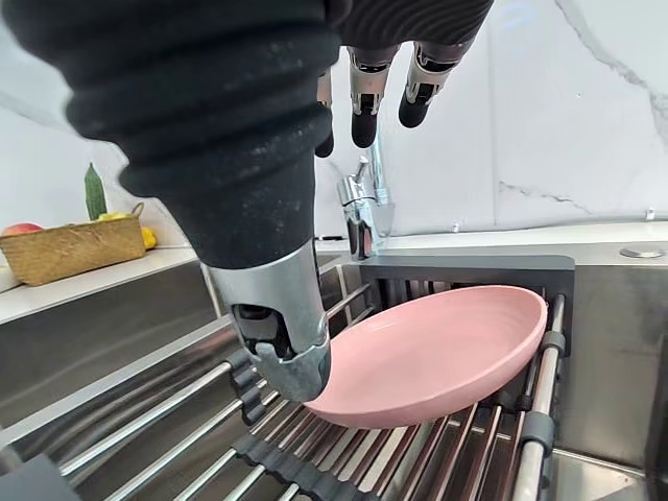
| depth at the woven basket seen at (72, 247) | 67.0cm |
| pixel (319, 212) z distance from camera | 58.1cm |
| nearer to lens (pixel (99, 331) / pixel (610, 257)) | Pixel (610, 257) |
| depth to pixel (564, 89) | 36.3cm |
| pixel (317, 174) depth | 57.2cm |
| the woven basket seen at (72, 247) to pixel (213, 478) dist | 66.1cm |
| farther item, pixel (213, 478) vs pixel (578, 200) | Pixel (578, 200) |
